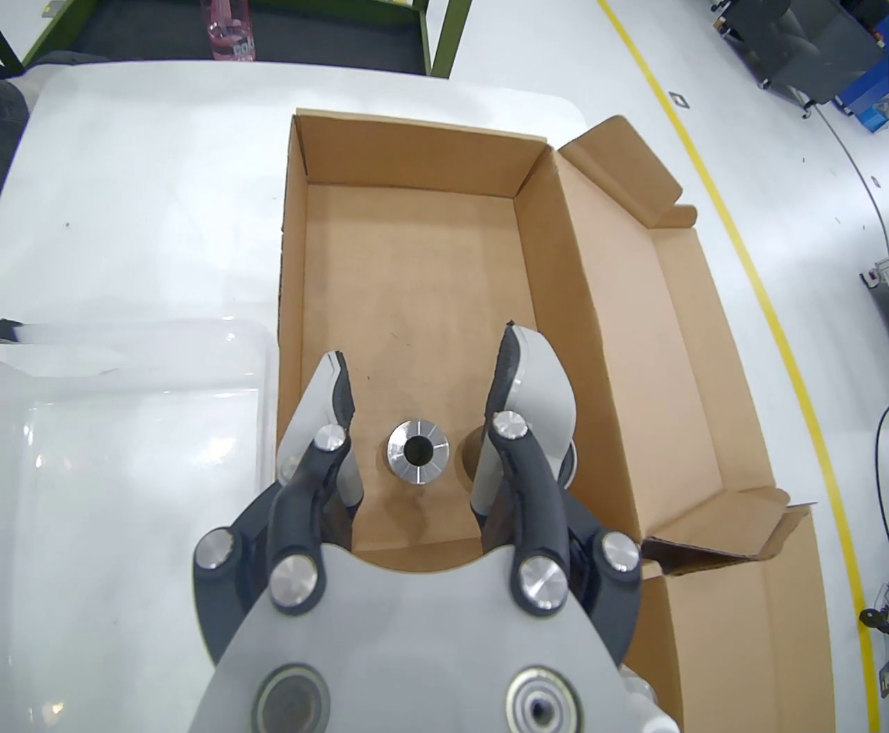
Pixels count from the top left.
width of the shiny metal disc at (418, 449) in mm? No need to be exact. Spell it out. thirty-eight millimetres
Work out how far the shiny metal disc at (418, 449) is from the camera's viewpoint. In mm, please. No need to be exact. Spell it out. two hundred nine millimetres
